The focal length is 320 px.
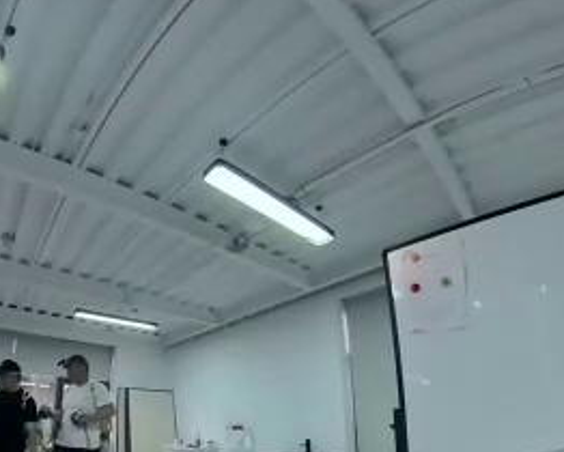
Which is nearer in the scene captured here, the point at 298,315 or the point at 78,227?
the point at 78,227

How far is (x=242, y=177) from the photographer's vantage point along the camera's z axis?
1944 millimetres

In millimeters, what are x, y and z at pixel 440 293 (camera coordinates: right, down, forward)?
(465, 174, 893)

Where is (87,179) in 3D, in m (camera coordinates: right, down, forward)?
(-1.308, -0.388, 2.158)

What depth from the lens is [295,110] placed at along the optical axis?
1.970 m

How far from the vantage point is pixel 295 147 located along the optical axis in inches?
86.52

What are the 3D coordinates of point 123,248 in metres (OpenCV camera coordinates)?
(-1.531, 0.148, 3.071)

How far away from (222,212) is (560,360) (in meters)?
2.435

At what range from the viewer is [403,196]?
2.590 meters

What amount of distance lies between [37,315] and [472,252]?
207.18 inches

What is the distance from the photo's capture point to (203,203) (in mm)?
2608

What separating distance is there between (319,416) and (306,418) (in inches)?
6.82

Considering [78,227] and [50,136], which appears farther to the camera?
[78,227]

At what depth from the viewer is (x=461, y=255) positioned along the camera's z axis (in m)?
0.903

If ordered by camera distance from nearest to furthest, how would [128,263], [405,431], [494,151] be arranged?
[405,431] → [494,151] → [128,263]

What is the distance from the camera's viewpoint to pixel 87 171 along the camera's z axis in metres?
2.188

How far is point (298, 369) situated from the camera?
3435 millimetres

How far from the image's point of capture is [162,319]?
4337 mm

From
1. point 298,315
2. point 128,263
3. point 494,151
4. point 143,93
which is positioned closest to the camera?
point 143,93

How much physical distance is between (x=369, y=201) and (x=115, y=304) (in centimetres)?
305.0

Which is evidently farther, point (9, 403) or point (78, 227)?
point (78, 227)

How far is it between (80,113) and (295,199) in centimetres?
142.3

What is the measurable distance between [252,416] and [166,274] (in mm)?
2016
